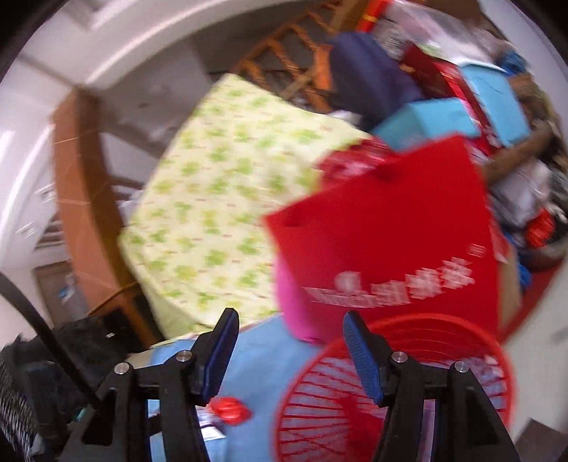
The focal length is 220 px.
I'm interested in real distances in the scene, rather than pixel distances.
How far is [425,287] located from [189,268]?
1165mm

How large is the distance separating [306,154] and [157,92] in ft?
8.858

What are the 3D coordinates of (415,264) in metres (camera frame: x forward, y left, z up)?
(0.228, -0.154, -0.036)

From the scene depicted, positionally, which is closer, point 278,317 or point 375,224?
point 375,224

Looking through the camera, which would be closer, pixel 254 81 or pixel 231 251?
pixel 231 251

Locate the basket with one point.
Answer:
(363, 415)

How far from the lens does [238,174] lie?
3.871 ft

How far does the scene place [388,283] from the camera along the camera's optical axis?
252 mm

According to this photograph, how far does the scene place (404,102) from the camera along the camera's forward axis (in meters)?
0.507

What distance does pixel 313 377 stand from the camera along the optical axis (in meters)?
0.238

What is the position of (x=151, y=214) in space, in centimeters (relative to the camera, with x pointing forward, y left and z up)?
(120.9, 81.4, 11.8)

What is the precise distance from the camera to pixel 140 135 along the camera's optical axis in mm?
2681

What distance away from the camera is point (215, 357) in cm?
7.6

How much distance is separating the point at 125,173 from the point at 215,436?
158.49 inches

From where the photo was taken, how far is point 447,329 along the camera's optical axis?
18.6 cm

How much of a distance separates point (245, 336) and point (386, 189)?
2.418 ft

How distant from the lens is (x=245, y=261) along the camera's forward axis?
1146 millimetres

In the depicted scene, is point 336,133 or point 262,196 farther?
point 262,196
